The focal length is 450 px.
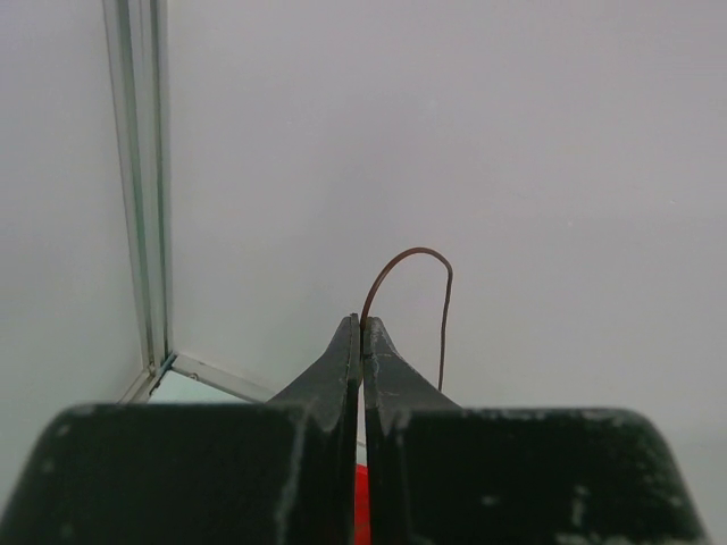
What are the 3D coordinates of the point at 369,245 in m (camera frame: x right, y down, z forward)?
(0.002, -0.029, 0.425)

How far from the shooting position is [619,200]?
1.100 feet

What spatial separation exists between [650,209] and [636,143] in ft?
0.187

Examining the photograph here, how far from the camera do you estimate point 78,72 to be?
30.9 cm

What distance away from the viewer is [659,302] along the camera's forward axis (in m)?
0.384

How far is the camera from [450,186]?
1.194ft

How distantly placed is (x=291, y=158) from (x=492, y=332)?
0.860 ft

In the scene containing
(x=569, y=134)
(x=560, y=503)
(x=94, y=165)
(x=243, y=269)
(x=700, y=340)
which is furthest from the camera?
(x=243, y=269)

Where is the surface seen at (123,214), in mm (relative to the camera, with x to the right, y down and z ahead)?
(-243, -62, 438)

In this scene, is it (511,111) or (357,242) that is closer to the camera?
(511,111)

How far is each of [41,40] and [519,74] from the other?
1.000 ft

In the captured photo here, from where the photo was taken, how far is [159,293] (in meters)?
0.532

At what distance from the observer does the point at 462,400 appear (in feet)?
1.775

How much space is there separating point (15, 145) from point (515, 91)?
0.331 m

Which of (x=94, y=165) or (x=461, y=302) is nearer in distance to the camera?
(x=94, y=165)

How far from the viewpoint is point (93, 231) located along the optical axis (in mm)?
400

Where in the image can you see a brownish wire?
(406, 254)

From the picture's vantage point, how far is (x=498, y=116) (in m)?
0.319
